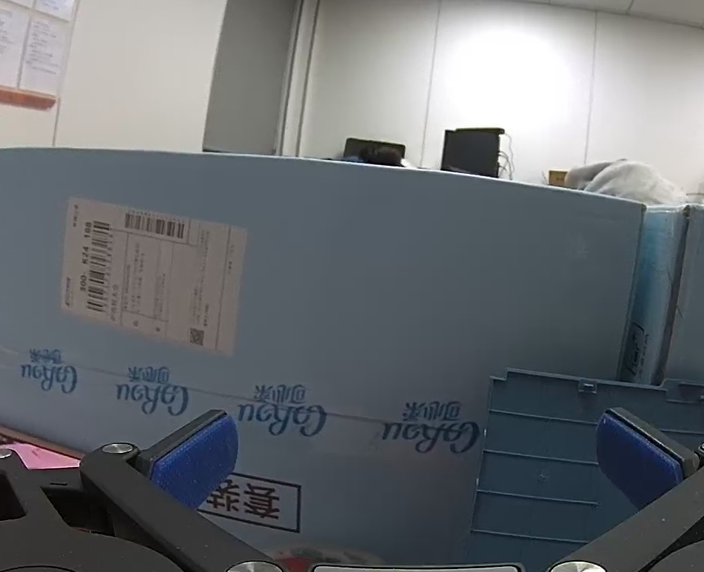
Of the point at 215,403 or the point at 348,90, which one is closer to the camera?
the point at 215,403

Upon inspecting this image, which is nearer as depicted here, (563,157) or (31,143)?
(31,143)

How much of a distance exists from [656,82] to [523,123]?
102.9 centimetres

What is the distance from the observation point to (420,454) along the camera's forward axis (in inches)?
11.97

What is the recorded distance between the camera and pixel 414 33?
376.0 centimetres

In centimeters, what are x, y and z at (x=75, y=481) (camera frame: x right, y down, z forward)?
(-5.2, 3.6, 8.9)

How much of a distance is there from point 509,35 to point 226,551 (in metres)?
4.087

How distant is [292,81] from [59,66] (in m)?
2.217

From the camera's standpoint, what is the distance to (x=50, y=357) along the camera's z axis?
0.338m

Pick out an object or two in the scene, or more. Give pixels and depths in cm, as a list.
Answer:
- lid (573, 473): 23.1 cm
- shipping label (151, 273): 31.5 cm

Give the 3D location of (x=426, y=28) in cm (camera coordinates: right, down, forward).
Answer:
(50.6, -189.6, 373.1)

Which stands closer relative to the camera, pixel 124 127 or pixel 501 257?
pixel 501 257

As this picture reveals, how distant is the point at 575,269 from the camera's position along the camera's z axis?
0.898ft

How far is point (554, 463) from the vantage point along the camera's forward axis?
234 mm

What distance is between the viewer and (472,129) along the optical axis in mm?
3381

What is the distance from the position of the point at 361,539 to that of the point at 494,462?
125 millimetres

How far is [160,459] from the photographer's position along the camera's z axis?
0.339ft

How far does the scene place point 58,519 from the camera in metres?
0.070
